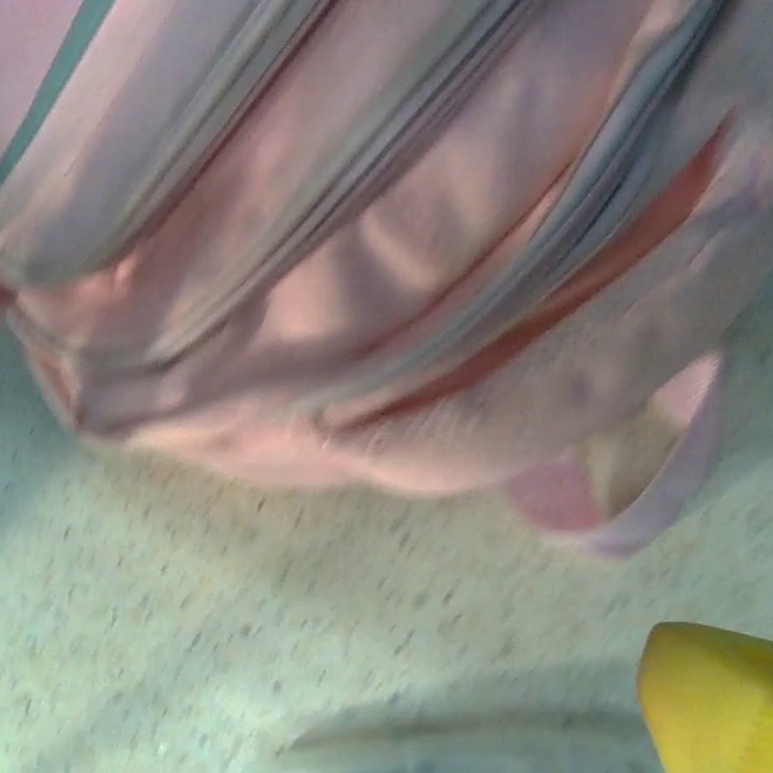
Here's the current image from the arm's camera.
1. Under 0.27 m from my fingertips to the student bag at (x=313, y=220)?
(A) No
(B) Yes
B
